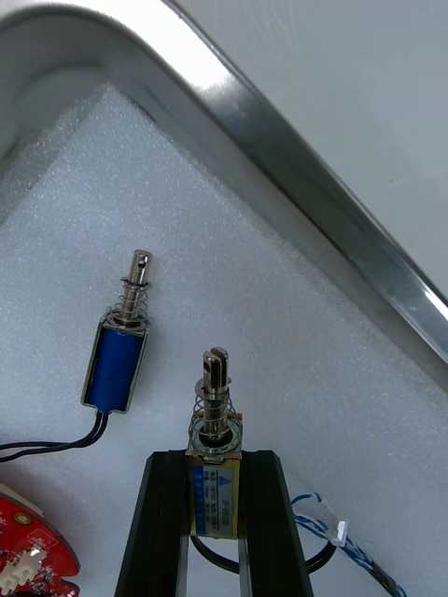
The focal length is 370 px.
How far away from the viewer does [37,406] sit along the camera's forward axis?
13.1 cm

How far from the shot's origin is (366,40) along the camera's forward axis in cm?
10.7

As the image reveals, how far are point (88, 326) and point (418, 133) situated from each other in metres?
0.125

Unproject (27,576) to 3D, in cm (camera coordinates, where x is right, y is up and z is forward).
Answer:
(-6.8, -10.5, 13.2)

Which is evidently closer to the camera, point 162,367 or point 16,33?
point 16,33

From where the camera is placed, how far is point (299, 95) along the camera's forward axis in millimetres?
111

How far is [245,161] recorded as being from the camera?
9.0 centimetres

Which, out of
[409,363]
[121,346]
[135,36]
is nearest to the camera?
[135,36]

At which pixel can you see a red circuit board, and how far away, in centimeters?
(26, 552), 13.2 centimeters

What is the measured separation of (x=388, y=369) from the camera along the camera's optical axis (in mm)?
136

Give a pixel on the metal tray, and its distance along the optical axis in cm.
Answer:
[280, 140], 8.4 cm

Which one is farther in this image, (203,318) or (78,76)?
(203,318)

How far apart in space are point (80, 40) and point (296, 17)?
62mm

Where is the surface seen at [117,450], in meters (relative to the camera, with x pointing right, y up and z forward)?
(-0.037, -0.061, 0.139)

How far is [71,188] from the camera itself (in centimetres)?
11.0

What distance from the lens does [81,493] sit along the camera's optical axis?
143 mm

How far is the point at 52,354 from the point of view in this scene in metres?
0.126

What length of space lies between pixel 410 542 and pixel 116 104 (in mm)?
209

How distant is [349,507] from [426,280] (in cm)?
10.9
